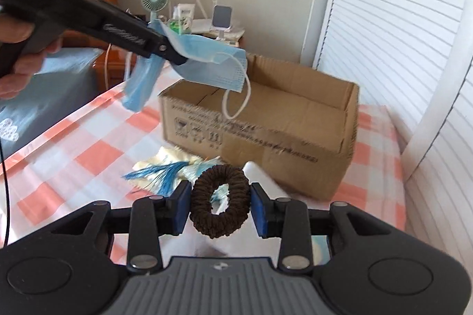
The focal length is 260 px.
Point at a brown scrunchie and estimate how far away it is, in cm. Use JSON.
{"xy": [213, 225], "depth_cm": 13.1}
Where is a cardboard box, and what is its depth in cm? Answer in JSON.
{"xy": [295, 127], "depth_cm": 40.4}
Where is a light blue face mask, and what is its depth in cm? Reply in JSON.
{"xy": [218, 65], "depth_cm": 21.0}
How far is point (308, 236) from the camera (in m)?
0.073
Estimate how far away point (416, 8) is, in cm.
38.8
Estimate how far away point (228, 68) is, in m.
0.213
